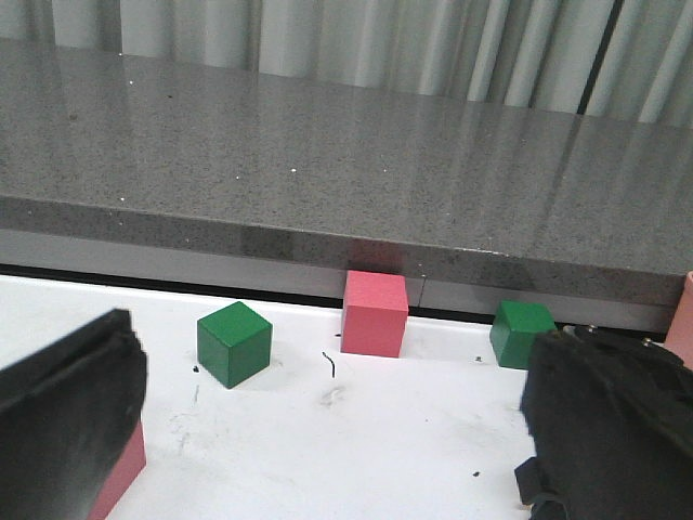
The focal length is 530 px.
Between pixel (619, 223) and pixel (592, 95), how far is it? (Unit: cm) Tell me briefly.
The real-world distance between pixel (592, 95) and pixel (619, 223) is approximately 58.1 cm.
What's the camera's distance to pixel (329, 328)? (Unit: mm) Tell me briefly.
The distance from the camera to pixel (329, 328) is 557 mm.
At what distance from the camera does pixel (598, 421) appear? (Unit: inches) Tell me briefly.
Pixel (598, 421) lies at roughly 3.2 in from the camera.
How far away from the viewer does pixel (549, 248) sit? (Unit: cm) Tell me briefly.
From the lens, pixel (549, 248) is about 57.3 cm away.
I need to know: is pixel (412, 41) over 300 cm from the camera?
No.
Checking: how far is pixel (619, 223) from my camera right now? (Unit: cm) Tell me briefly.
From the lens, pixel (619, 223) is about 65.6 cm away.
